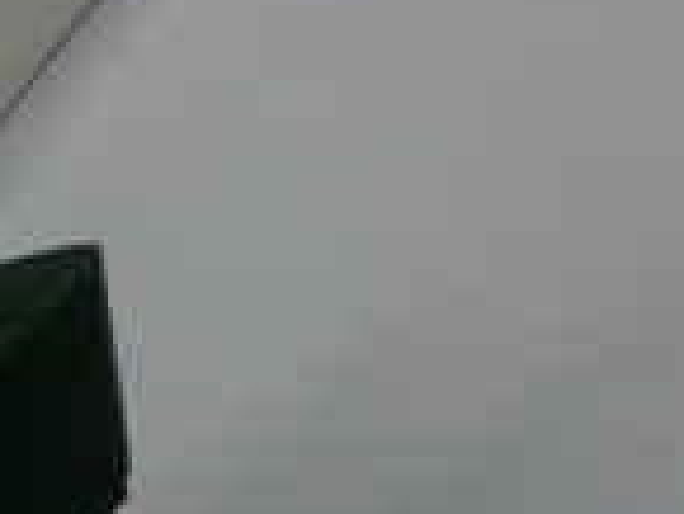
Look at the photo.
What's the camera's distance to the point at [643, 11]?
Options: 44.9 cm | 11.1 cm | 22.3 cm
22.3 cm
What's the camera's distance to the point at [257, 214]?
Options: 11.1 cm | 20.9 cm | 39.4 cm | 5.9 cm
20.9 cm
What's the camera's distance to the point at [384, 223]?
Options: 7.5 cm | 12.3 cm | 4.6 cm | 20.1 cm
20.1 cm
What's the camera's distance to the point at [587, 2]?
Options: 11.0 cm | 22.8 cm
22.8 cm
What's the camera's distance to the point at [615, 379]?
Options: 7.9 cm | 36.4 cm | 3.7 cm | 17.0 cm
17.0 cm
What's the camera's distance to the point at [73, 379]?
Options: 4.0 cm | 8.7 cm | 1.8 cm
8.7 cm
